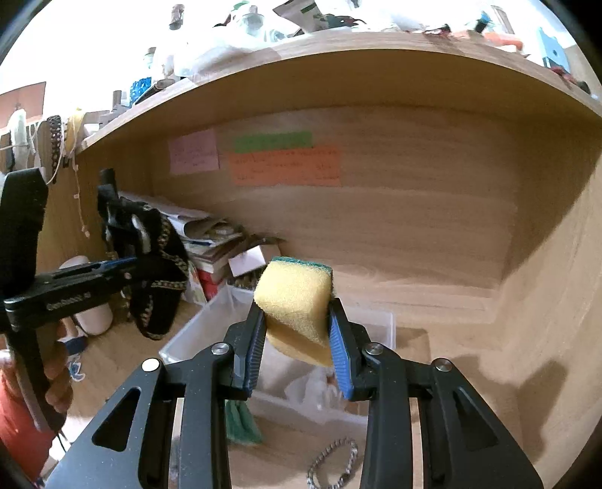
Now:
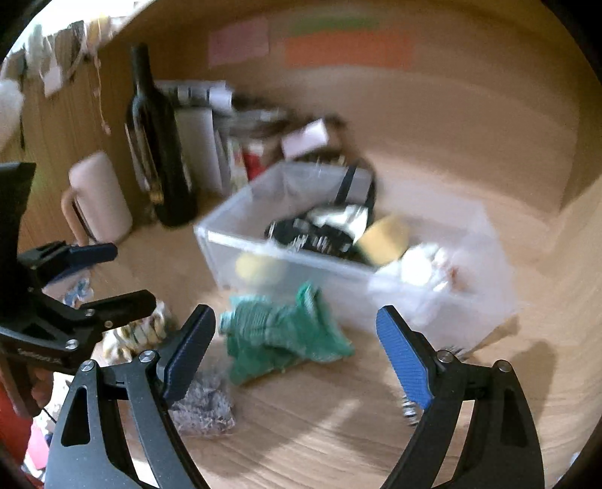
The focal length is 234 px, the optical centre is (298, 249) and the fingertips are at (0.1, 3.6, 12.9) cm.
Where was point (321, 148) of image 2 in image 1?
[261, 266]
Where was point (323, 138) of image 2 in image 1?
[261, 261]
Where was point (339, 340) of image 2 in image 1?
[255, 433]
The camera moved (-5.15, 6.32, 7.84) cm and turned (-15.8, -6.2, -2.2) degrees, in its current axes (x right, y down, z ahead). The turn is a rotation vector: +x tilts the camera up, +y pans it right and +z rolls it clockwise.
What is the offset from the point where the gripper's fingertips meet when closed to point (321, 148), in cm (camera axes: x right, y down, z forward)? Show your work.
Match in image 1: (261, 266)
Lens distortion: too large to triangulate
Depth ≈ 30.2 cm
Right of the camera ≈ 3.2 cm
Down from the camera ≈ -14.2 cm
From the fingertips = (right, down, depth) - fingertips = (3.2, -14.2, 30.2) - (0.1, 3.6, 12.9) = (3.1, -17.8, 17.3) cm
Would closing now pinch that exact spot? no
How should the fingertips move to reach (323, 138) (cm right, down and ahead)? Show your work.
Match in image 1: (261, 261)
Lens distortion: too large to triangulate
Depth ≈ 28.4 cm
Right of the camera ≈ 3.4 cm
Down from the camera ≈ -14.9 cm
From the fingertips = (right, down, depth) - fingertips = (3.4, -14.9, 28.4) - (0.1, 3.6, 12.9) = (3.3, -18.5, 15.5) cm
Would closing now pinch that exact spot? no
